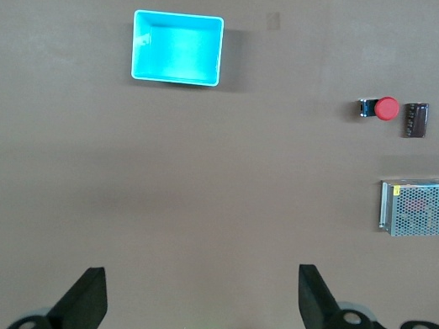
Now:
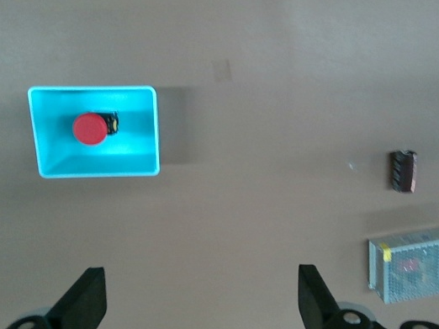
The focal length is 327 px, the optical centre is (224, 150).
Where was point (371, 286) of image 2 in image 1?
[381, 225]
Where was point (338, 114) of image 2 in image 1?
[363, 66]
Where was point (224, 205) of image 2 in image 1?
[262, 131]
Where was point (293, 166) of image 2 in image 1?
[322, 105]
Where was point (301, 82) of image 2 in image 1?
[335, 36]
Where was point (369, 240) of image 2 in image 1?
[383, 181]
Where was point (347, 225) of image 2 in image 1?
[364, 164]
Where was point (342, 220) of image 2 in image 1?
[360, 159]
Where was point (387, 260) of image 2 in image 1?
[396, 195]
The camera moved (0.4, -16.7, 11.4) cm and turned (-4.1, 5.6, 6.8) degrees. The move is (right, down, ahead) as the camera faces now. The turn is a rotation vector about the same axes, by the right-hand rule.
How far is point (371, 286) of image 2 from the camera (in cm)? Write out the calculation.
Same point in image 1: (381, 225)
Lens distortion: small
With the camera's turn undone = (381, 225) rotated by (4.1, -5.6, -6.8) degrees = (348, 182)
Parallax in y = 182 - 286 = -104 px
Pixels from centre = 182 - 150 = 32 px
Depth = (focal length · move down - pixels from centre · move ahead) / parallax = (327 · (-16.7) - 32 · 11.4) / (-104) = (-5460.9 - 364.8) / (-104) = -5825.7 / (-104) = 56.0 cm
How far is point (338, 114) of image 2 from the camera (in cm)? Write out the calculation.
Same point in image 1: (363, 66)
Lens distortion: small
With the camera's turn undone = (363, 66) rotated by (4.1, -5.6, -6.8) degrees = (317, 30)
Parallax in y = 30 - 114 = -84 px
Pixels from centre = 30 - 150 = -120 px
Depth = (focal length · move down - pixels from centre · move ahead) / parallax = (327 · (-16.7) - (-120) · 11.4) / (-84) = (-5460.9 - (-1368)) / (-84) = -4092.9 / (-84) = 48.7 cm
